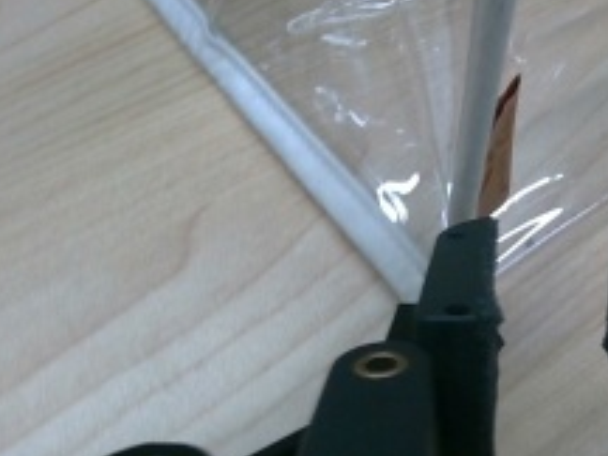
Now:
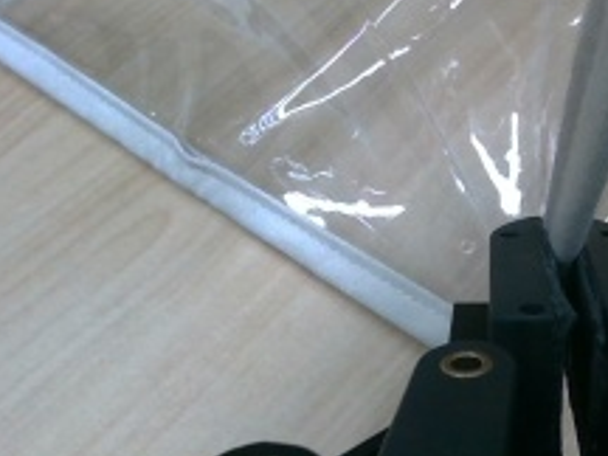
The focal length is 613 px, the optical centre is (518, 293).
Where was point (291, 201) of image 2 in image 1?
out of view
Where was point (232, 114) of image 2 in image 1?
out of view
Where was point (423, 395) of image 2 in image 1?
on the gripper
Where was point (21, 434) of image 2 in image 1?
out of view
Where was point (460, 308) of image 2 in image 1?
on the gripper
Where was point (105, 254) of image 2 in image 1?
out of view
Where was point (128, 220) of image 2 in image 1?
out of view
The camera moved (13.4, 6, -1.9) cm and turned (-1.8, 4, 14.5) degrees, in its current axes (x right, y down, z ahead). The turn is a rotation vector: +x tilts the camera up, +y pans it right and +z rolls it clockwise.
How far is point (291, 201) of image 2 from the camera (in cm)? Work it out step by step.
Same point in image 1: out of view, so can't triangulate
Depth: about 16.3 cm
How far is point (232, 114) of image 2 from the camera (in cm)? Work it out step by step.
Same point in image 1: out of view, so can't triangulate
Depth: about 17.3 cm
